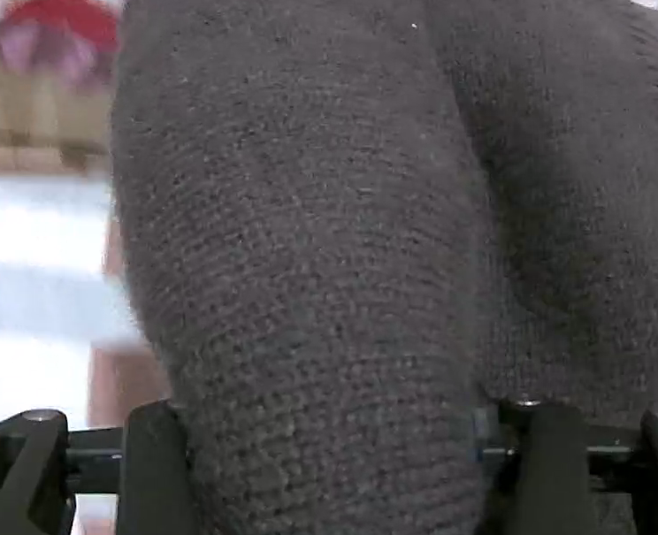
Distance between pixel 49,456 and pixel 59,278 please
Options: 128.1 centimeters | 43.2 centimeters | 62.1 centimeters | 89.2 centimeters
43.2 centimeters
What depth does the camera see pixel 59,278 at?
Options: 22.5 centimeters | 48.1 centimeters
48.1 centimeters
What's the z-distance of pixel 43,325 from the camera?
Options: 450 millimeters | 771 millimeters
450 millimeters
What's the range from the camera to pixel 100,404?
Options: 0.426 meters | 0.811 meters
0.426 meters
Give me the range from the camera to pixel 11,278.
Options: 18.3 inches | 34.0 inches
18.3 inches
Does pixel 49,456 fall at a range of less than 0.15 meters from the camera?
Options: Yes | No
Yes
